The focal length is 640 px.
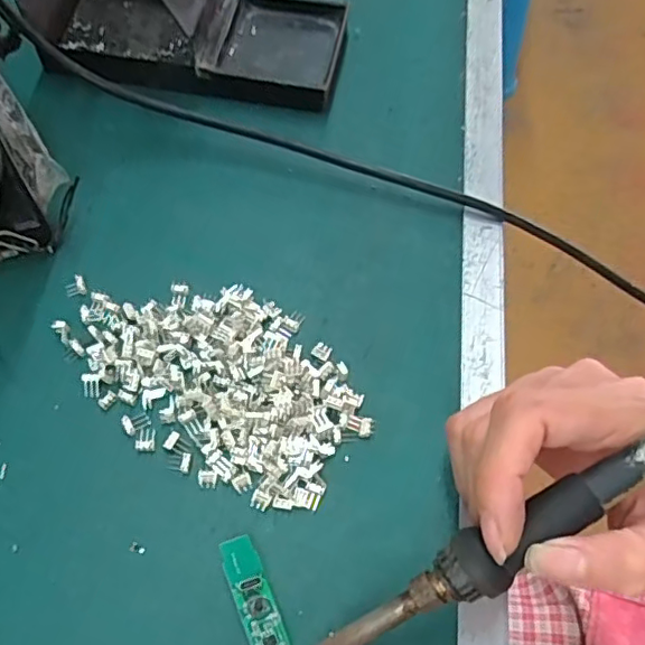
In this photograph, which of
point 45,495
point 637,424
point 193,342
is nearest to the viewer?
point 637,424

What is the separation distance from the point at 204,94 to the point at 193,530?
0.775 feet

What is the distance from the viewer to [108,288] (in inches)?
11.85

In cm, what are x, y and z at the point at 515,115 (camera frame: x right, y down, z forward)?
(41.5, -43.2, 147.5)

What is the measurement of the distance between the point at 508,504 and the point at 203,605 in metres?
0.123

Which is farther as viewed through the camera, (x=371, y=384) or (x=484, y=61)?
(x=484, y=61)

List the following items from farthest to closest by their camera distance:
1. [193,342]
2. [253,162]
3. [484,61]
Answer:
[484,61], [253,162], [193,342]

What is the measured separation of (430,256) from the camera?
12.43 inches

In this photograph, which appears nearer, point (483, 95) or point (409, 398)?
point (409, 398)

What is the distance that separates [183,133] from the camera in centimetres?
35.7

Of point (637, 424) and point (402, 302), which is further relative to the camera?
point (402, 302)

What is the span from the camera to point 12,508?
248 mm

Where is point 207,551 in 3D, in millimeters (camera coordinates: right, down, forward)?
(-46, 91, 240)

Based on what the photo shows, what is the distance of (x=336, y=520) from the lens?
0.810 ft

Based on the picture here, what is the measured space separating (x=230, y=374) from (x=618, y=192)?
1.345 metres

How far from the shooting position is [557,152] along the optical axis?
1459 millimetres

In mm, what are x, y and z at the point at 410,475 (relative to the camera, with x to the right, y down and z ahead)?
(36, 65, 259)

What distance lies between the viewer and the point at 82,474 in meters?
0.256

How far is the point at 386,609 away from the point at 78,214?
0.242 meters

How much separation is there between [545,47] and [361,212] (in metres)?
1.454

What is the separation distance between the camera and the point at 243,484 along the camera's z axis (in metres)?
0.252

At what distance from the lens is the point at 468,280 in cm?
30.5

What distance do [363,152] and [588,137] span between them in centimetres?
129.9
